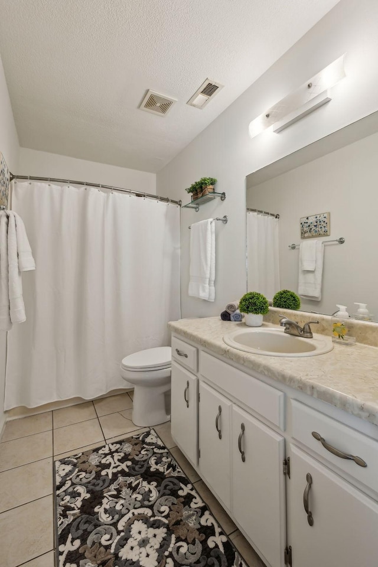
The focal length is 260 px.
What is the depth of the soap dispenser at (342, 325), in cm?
116.0
